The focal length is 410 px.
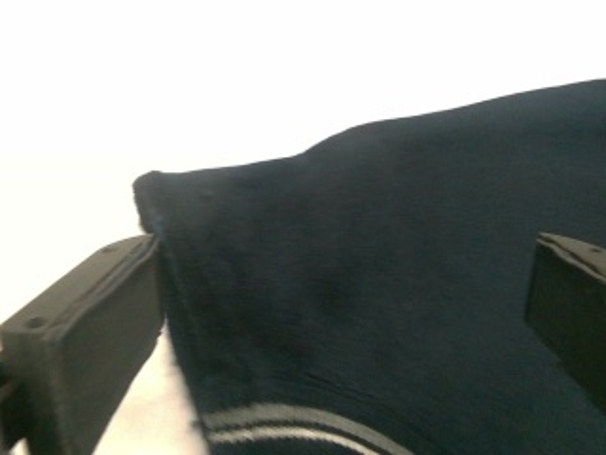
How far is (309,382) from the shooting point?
0.11m

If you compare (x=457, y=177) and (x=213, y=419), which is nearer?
(x=213, y=419)

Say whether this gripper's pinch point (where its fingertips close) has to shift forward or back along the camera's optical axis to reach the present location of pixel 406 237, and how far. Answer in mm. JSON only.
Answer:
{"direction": "forward", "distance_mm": 53}

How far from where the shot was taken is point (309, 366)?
115mm

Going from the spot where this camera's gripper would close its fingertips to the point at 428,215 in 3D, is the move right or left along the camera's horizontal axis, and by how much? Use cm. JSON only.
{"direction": "right", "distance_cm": 4.3}

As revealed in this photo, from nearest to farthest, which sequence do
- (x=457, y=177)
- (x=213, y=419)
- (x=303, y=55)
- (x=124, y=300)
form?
(x=124, y=300) → (x=213, y=419) → (x=457, y=177) → (x=303, y=55)

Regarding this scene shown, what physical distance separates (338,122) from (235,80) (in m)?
0.06

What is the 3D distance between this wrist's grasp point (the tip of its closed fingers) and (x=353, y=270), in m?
0.04

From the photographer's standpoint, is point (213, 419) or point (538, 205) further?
point (538, 205)

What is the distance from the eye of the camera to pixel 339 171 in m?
0.17

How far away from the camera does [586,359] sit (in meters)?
0.08

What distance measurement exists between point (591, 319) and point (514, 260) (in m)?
0.10

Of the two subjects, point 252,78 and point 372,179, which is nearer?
point 372,179

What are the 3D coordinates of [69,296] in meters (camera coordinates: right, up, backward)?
(-0.039, -0.012, -0.069)

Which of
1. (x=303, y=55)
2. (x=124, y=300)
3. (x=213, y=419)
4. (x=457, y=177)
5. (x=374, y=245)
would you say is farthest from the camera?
(x=303, y=55)

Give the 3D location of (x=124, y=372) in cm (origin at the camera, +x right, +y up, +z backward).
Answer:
(-3.5, -2.8, -8.0)

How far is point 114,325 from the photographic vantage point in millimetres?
76

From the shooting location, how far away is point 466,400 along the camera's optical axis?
0.14 m

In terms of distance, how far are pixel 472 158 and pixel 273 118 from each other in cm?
9.8

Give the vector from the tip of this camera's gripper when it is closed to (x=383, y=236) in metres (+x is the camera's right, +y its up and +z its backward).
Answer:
(0.022, 0.003, -0.049)

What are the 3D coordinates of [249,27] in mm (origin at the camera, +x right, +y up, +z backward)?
(-30, 113, -231)

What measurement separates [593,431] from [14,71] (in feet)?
0.85

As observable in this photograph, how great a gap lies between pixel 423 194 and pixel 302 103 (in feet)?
0.25

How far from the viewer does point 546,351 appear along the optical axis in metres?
0.15

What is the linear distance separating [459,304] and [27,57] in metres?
0.22

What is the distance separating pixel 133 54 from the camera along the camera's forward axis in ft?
0.66

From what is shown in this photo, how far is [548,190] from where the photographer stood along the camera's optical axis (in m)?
0.20
